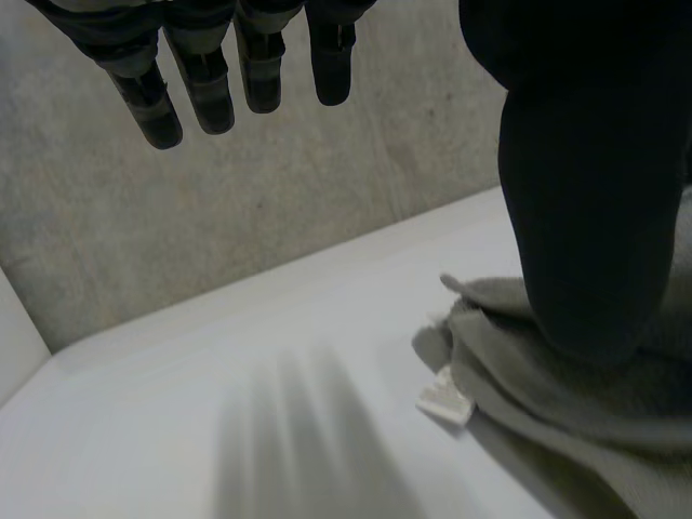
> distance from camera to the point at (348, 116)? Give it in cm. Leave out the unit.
65.2
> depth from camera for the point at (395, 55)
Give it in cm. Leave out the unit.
64.8
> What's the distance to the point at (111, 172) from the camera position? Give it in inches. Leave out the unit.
23.2
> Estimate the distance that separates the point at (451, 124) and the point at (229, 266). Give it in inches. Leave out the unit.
16.7
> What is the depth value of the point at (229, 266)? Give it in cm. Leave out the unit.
65.8
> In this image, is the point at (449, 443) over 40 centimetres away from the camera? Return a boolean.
false
